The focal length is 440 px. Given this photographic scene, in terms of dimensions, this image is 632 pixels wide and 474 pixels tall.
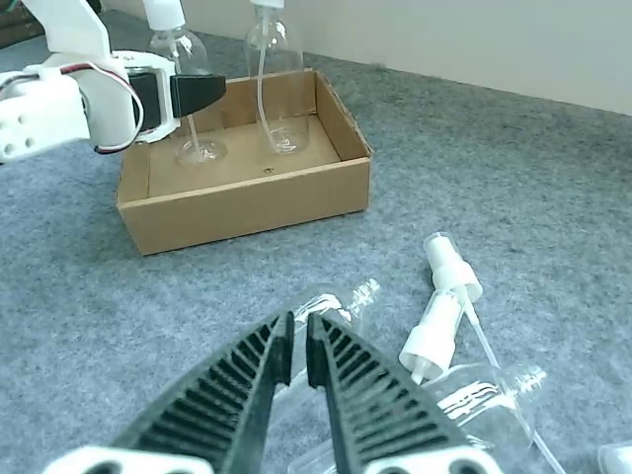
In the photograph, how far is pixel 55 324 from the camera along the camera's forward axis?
0.249 metres

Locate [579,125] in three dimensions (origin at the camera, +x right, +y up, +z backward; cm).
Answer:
(20.9, 9.3, -37.1)

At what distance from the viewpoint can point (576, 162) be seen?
1.099 ft

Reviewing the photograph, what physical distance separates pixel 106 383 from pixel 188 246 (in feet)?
0.320

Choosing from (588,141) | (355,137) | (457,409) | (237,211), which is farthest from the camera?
(588,141)

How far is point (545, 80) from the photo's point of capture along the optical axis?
0.399 metres

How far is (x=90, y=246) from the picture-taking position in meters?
0.293

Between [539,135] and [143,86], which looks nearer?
[143,86]

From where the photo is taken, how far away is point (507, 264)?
265 millimetres

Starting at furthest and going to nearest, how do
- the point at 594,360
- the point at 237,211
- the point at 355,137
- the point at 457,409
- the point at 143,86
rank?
the point at 355,137 → the point at 237,211 → the point at 143,86 → the point at 594,360 → the point at 457,409

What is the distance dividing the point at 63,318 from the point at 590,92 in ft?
1.424

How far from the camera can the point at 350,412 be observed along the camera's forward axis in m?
0.088

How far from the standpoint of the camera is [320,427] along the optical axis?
199 millimetres

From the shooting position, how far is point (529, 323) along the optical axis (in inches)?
9.21

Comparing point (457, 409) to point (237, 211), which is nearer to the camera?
point (457, 409)

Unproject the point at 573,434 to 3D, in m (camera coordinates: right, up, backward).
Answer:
(0.106, -0.084, -0.191)

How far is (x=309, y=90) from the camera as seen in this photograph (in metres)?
0.386

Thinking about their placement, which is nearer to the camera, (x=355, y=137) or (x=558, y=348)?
(x=558, y=348)

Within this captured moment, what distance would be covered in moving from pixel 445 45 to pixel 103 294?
0.366 metres

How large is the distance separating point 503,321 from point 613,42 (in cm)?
27.0

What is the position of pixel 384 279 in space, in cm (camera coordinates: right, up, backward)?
(3.4, -2.5, -26.1)

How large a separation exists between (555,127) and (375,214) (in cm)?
18.6

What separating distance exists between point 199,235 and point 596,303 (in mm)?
232
